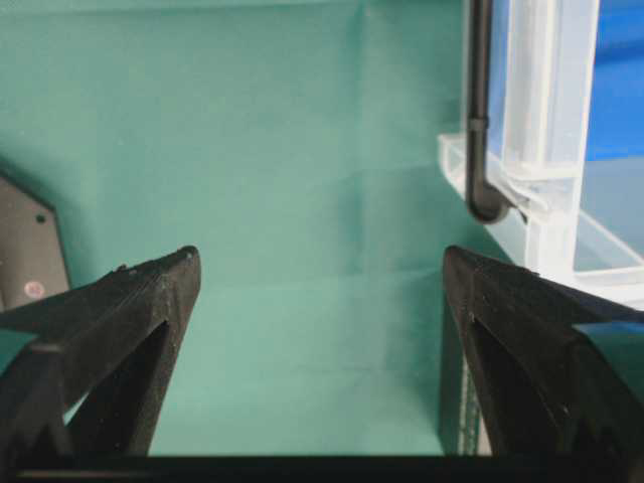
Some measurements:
Prompt: how far away is pixel (311, 269) from the camera in this shot
(in meters)
Response: 0.416m

Prompt: Find the distance between pixel (596, 203) and the camera. (in meters)
Response: 0.353m

Prompt: Which one is deeper in the image, pixel (174, 257) or pixel (387, 143)?
Response: Pixel (387, 143)

Prompt: Who's farther from the camera here, pixel (397, 446) or pixel (37, 150)?
Response: Pixel (397, 446)

